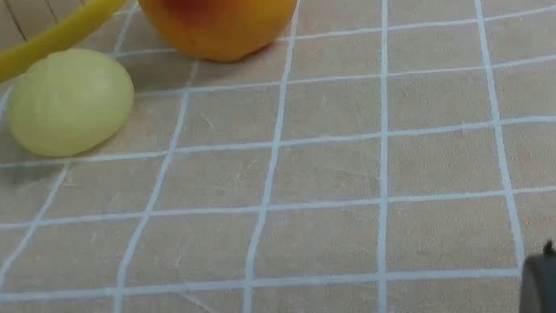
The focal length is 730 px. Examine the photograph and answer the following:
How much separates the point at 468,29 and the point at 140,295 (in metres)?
0.197

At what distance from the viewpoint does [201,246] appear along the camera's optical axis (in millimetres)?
292

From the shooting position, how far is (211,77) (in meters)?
0.369

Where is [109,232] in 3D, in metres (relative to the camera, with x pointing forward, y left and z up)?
(0.308, 0.068, -0.031)

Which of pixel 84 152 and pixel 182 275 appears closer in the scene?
pixel 182 275

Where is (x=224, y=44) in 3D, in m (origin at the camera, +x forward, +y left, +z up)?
(0.349, 0.025, 0.053)

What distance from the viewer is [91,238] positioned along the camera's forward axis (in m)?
0.308

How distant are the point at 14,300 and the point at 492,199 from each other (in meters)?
0.187

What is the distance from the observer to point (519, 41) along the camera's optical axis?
33.9cm

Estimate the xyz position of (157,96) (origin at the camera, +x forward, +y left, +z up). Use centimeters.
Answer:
(36.8, 5.9, 3.0)

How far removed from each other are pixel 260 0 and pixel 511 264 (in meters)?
0.165

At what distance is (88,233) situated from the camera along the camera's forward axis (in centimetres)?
31.0

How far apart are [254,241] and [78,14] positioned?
19.3cm

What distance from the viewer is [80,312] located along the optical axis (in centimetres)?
28.3

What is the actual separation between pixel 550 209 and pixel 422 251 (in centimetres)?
5.1

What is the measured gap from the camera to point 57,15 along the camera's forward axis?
401mm

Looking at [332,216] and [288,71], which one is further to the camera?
[288,71]

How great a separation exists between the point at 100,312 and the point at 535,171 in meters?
0.173

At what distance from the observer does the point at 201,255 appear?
0.948ft

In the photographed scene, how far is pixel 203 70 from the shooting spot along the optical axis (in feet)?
1.231

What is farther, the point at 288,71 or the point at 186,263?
the point at 288,71
